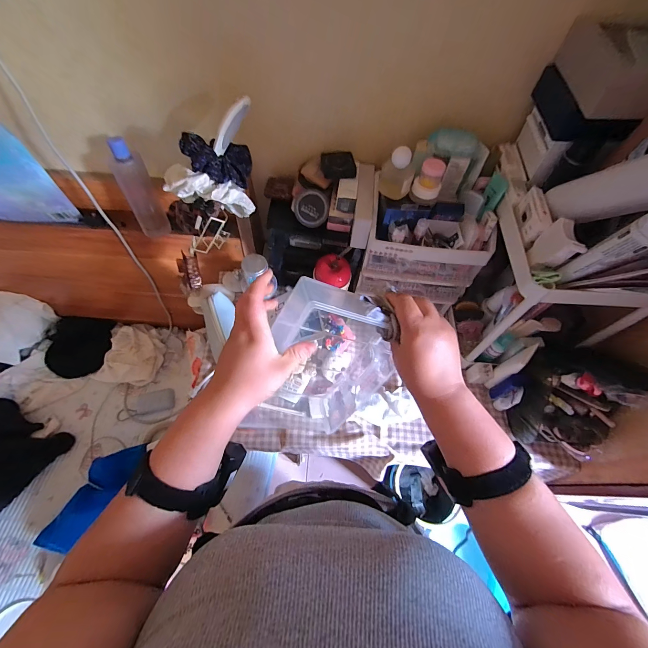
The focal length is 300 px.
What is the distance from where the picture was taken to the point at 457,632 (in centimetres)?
18.2

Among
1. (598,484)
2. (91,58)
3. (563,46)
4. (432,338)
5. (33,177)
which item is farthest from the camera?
(33,177)

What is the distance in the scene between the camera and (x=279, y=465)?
1.250 meters

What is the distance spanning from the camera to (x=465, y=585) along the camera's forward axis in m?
0.218

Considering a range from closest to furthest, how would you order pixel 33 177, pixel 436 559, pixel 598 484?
pixel 436 559 → pixel 598 484 → pixel 33 177

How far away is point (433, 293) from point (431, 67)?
41.0 cm

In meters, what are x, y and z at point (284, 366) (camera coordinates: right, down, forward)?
(-0.041, 0.044, 0.308)

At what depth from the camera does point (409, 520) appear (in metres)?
0.365

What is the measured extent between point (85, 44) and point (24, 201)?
423 millimetres

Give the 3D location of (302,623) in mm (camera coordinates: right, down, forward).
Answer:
(-13, 180, 180)

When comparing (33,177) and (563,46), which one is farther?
(33,177)

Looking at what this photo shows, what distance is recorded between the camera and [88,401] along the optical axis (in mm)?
937

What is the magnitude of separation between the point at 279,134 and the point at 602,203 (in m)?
0.573

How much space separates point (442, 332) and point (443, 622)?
0.224 meters

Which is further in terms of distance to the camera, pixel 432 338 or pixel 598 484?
pixel 598 484

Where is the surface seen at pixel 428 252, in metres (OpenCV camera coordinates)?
(0.198, -0.137, 0.568)

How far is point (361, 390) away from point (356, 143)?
0.524m

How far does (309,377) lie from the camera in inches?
25.43

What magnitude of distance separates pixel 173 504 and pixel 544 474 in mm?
720

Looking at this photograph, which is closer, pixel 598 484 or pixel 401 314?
pixel 401 314

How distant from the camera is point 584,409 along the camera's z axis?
539mm

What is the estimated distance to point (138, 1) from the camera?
1.533 feet

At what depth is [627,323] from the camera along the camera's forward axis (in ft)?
1.597
